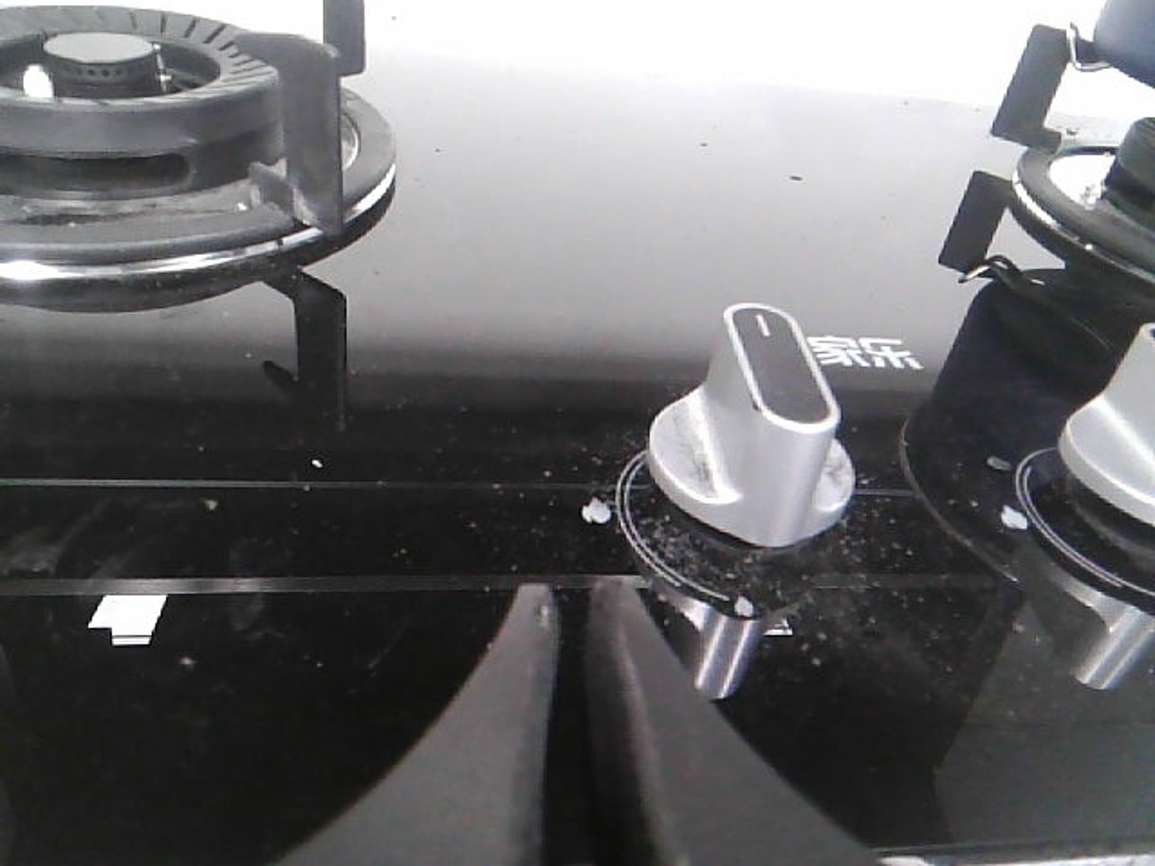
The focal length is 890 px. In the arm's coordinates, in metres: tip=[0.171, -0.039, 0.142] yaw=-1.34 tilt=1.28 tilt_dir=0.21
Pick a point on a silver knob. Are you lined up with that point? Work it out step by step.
Silver knob: pixel (748, 455)
Going straight down, the gripper lands at: (545, 797)
Error right in the image ≈ 0.034 m
Error up in the image ≈ 0.056 m
Image right, in the arm's axes = (cos(yaw), sin(yaw)) = (cos(-1.34), sin(-1.34)) = (0.229, -0.973)
Image up, in the arm's axes = (-sin(yaw), cos(yaw)) = (0.973, 0.229)
Move = error right · image right + error up · image up = 0.034 · (0.229, -0.973) + 0.056 · (0.973, 0.229) = (0.062, -0.020) m
New position = tip + move = (0.171, -0.039) + (0.062, -0.020) = (0.233, -0.059) m
Length of the move = √(0.062² + (-0.020)²) = 0.065 m
Lined up (within 0.02 m)? 0.065 ≥ 0.02, so no
